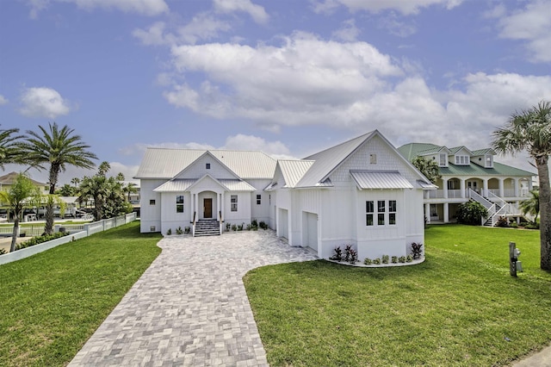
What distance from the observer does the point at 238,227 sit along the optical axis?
25156 mm

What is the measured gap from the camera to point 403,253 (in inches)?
558

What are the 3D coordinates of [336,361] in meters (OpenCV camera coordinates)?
(1.29, 3.79, 5.82)

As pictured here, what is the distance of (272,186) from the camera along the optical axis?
24.1 metres

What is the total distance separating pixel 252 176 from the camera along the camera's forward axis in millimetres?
28094

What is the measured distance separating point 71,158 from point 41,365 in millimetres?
23466

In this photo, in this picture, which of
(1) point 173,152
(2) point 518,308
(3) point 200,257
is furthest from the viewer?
(1) point 173,152

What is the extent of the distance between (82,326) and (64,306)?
1946mm

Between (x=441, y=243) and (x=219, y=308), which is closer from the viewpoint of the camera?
(x=219, y=308)

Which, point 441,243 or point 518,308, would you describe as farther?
point 441,243

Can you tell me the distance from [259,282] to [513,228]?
91.9 ft

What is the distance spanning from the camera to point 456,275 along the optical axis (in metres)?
11.8

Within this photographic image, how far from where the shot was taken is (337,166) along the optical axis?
1404cm

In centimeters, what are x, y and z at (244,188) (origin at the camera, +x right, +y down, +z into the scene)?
(-292, 44, 2534)

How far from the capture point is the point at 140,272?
39.3 feet

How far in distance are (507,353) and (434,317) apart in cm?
179

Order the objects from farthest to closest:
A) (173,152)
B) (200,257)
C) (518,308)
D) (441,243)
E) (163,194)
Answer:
(173,152), (163,194), (441,243), (200,257), (518,308)

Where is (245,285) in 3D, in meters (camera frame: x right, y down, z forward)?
(-1.14, 3.91, 10.47)

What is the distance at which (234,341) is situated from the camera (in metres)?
6.62

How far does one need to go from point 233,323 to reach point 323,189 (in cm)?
845

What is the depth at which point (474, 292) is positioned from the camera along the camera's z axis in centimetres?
969

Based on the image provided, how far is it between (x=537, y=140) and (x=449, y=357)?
11.5 metres

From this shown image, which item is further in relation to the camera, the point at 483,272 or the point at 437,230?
the point at 437,230
